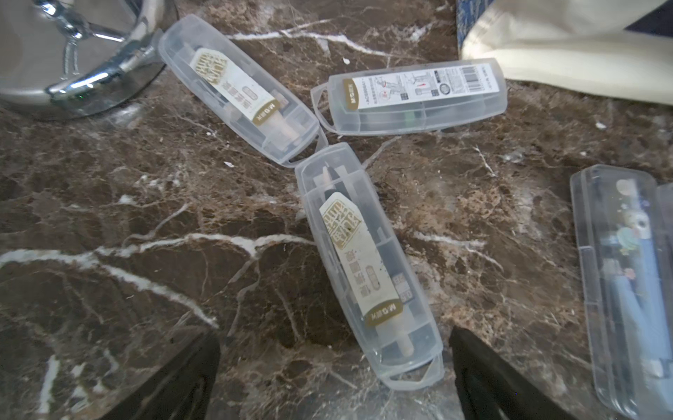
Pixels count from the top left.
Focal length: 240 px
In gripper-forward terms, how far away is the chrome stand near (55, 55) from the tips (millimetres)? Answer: 125 mm.
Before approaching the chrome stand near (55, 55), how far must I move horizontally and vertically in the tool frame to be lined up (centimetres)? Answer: 19.0 cm to the left, then 10.4 cm up.
